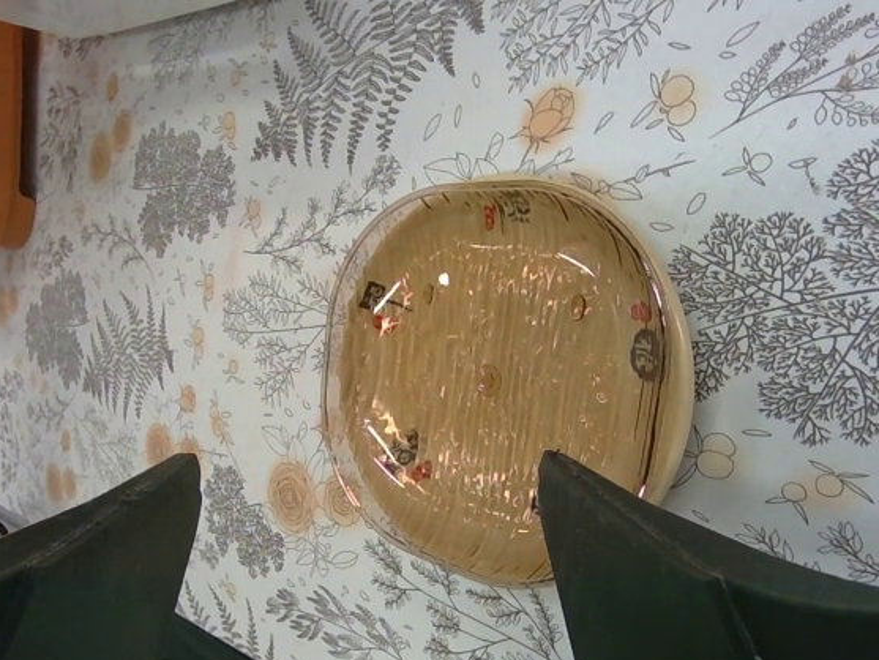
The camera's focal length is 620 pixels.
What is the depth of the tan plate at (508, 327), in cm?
22.0
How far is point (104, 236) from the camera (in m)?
0.486
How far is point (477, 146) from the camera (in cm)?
25.1
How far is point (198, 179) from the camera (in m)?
0.392
